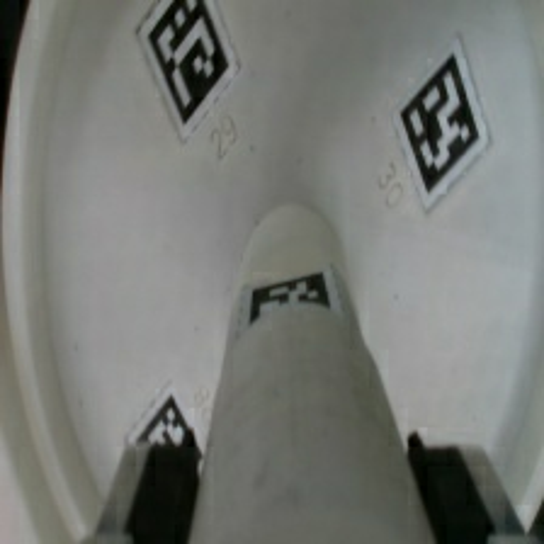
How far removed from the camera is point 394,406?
0.502 ft

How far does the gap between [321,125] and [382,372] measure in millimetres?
60

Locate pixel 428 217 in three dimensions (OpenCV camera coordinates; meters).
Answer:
(0.055, -0.010, 0.140)

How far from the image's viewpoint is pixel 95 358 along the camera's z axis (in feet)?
0.499

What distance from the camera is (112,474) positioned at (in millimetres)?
161

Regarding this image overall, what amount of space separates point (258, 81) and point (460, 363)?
9.7 centimetres

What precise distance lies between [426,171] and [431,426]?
0.058 m

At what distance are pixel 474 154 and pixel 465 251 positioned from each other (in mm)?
20

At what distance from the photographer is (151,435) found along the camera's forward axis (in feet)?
0.519

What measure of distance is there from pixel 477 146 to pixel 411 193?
0.024 metres

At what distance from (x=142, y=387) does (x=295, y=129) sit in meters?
0.083

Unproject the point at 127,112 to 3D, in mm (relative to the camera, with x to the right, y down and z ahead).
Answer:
(-52, -31, 136)

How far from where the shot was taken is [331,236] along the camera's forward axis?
0.137 metres

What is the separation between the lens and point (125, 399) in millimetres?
155

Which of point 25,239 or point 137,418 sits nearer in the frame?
point 25,239

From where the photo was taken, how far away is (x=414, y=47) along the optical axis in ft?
0.426

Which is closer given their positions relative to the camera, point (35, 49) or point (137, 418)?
point (35, 49)

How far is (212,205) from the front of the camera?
141 millimetres

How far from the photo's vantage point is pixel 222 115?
135 millimetres

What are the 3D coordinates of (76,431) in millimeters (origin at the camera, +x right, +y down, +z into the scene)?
(-82, 38, 158)
